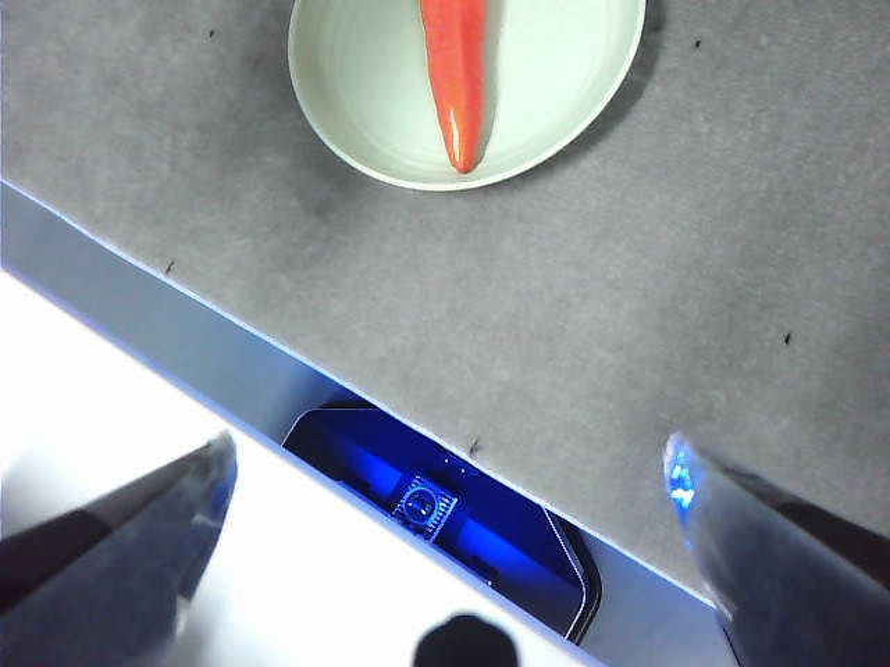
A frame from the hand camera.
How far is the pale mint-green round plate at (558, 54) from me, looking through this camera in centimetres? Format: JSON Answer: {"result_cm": 35.2}
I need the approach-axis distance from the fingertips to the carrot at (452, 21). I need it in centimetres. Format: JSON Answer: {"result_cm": 27.0}
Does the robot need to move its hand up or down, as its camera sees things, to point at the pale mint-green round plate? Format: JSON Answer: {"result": "up"}
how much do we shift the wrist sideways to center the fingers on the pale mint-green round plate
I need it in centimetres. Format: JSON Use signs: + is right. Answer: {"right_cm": 5.8}
